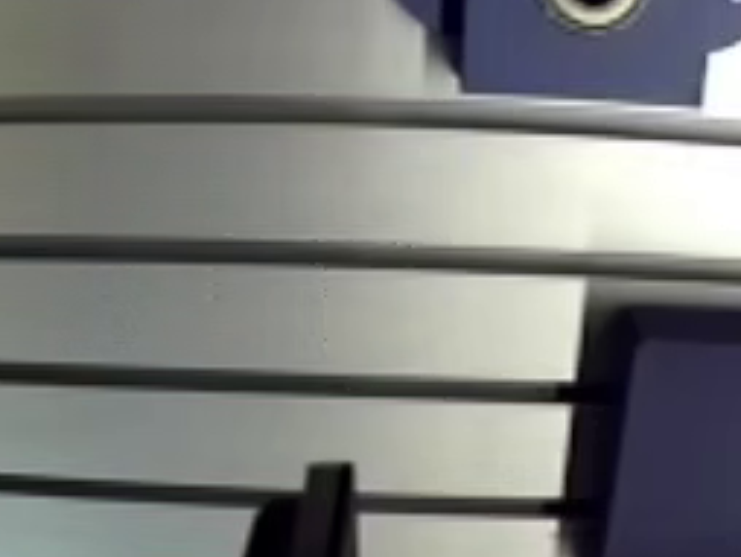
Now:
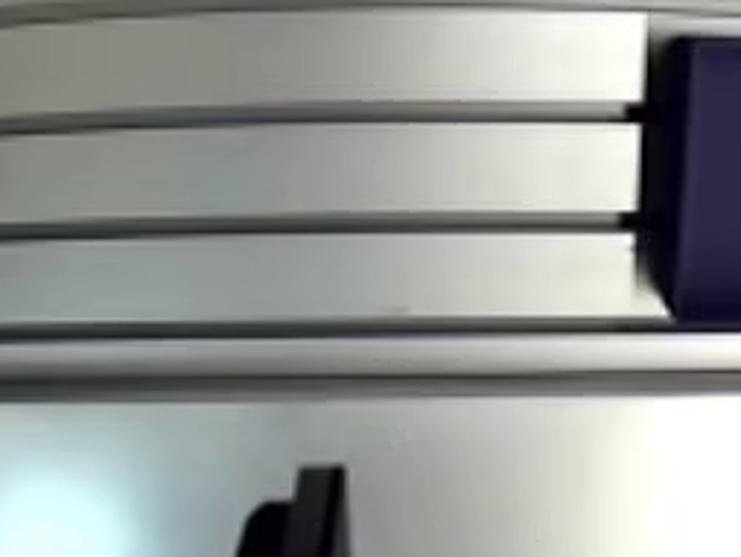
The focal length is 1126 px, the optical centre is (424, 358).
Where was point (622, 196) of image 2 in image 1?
[546, 482]
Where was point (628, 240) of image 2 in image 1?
[551, 526]
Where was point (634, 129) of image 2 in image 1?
[565, 410]
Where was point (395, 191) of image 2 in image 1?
[281, 467]
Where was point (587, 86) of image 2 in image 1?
[512, 360]
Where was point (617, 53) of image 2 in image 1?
[548, 324]
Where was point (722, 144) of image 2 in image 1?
[673, 432]
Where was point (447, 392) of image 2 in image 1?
out of view
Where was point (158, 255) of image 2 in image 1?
[22, 512]
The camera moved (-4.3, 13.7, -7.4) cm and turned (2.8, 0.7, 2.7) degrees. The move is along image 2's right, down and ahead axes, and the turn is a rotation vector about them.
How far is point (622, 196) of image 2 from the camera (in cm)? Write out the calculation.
Same point in image 1: (546, 482)
Lens distortion: small
With the camera's turn undone = (546, 482) rotated by (-2.8, -0.7, -2.7) degrees = (540, 532)
Parallax in y = 532 - 196 = 336 px
Pixels from centre = 532 - 358 = 174 px
Depth = (focal length · move down - pixels from centre · move ahead) / parallax = (1126 · 13.7 - 174 · (-7.4)) / 336 = (15426.2 - (-1287.6)) / 336 = 16713.8 / 336 = 49.7 cm
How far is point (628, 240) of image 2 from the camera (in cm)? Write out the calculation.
Same point in image 1: (551, 526)
Lens distortion: small
With the camera's turn undone = (551, 526) rotated by (-2.8, -0.7, -2.7) degrees = (547, 577)
Parallax in y = 577 - 240 = 337 px
Pixels from centre = 577 - 358 = 219 px
Depth = (focal length · move down - pixels from centre · move ahead) / parallax = (1126 · 13.7 - 219 · (-7.4)) / 337 = (15426.2 - (-1620.6)) / 337 = 17046.8 / 337 = 50.6 cm
